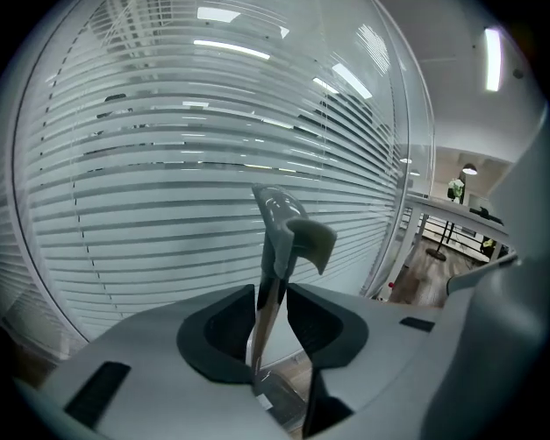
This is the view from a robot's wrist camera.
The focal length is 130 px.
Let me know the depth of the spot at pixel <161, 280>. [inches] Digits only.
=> 5.5
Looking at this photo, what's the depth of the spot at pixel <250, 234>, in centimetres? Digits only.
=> 18.7
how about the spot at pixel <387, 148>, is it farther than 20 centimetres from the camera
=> yep
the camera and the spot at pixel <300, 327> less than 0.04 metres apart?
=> nope
